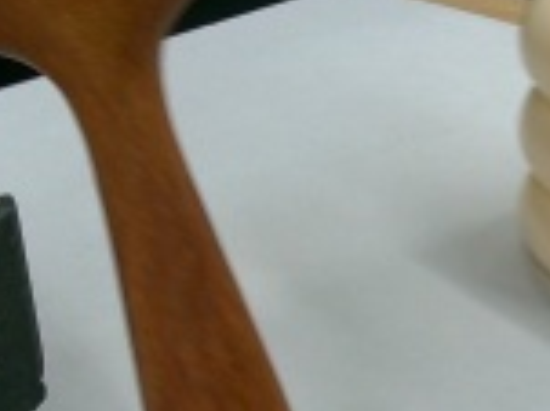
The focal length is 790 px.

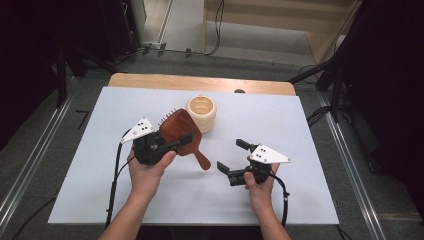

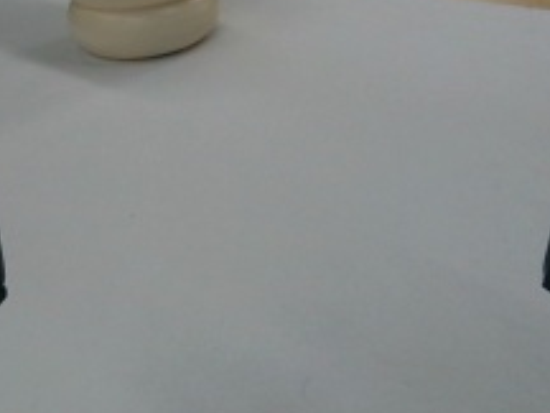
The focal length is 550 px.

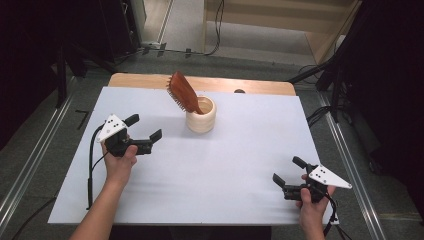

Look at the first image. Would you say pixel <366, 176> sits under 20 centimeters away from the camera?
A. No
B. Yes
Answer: A
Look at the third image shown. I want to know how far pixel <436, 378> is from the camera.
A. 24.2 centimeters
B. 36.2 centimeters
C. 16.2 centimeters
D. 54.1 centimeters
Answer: C
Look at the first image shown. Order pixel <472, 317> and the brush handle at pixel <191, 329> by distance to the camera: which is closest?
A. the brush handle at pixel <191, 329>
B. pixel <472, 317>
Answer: A
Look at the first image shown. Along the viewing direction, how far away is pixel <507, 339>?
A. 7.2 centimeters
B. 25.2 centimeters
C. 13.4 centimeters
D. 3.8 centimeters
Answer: B
